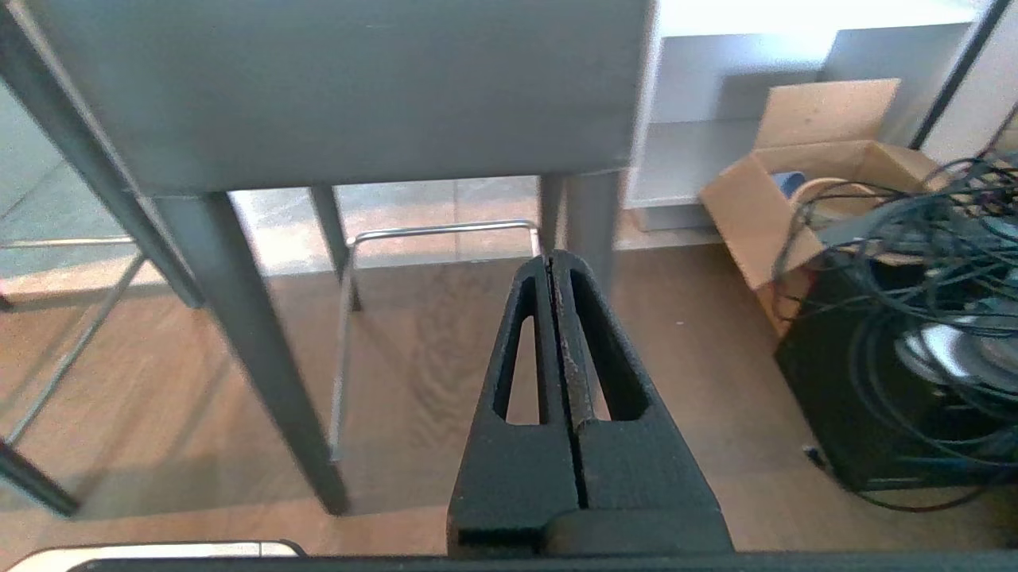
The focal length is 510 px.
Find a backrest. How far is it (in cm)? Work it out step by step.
Position in the image: (252, 94)
Edges: (82, 97), (638, 97)
Span in the image = 638 - 82 = 556 px
Actual span ≈ 35.2 cm
Depth = focal length · actual span / span in the image = 510 · 35.2 / 556 = 32.3 cm
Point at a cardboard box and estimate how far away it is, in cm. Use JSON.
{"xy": [821, 120], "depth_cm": 92.6}
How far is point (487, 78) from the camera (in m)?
0.33
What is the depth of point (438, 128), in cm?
34.6
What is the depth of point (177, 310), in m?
0.99
